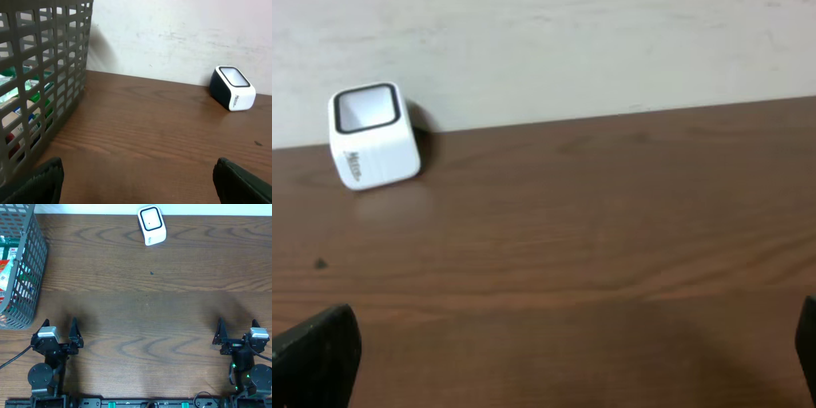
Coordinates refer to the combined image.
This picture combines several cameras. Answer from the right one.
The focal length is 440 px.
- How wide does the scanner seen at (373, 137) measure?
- roughly 8.7cm
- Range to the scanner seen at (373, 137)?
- roughly 46.8cm
